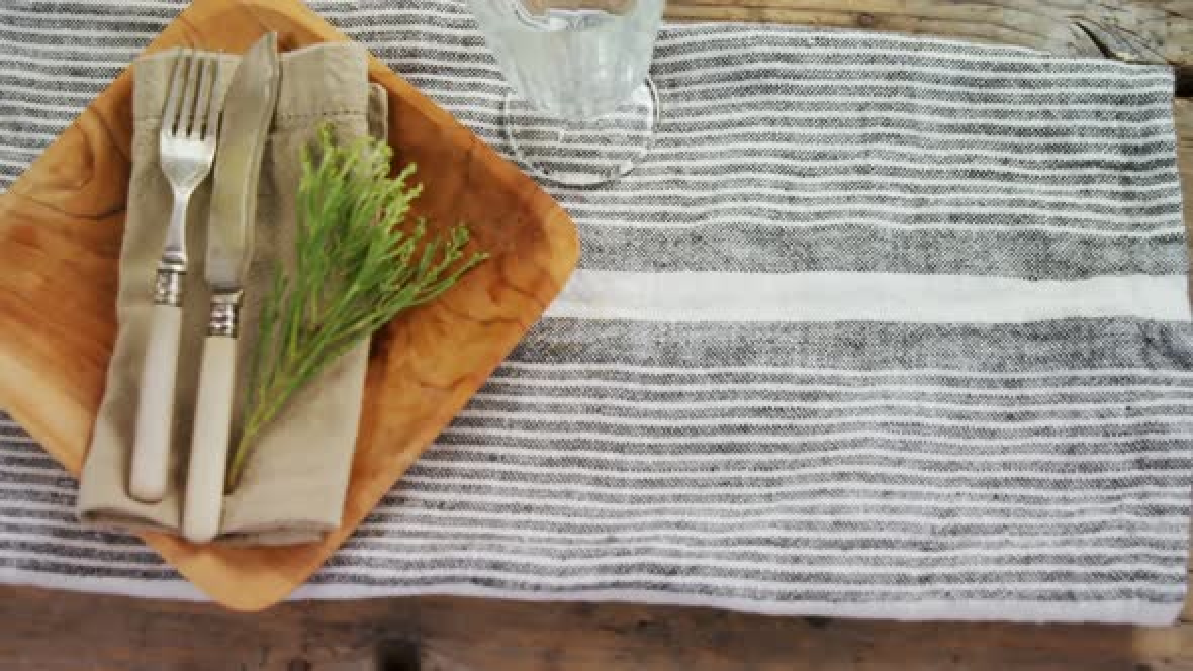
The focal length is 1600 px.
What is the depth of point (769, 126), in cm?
74.0
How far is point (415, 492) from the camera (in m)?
0.696
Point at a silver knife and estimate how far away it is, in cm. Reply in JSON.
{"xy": [227, 279], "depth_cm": 66.1}
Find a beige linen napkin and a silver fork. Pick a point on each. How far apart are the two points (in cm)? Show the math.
Beige linen napkin: at (316, 413), depth ≈ 66.4 cm
Silver fork: at (166, 316), depth ≈ 65.5 cm
Offset across the image ≈ 7.2 cm
Depth offset = 66.4 - 65.5 = 0.9 cm
Straight-line distance = √(offset across the image² + depth offset²) = √(7.2² + 0.9²) = 7.3 cm
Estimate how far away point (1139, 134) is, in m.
0.742
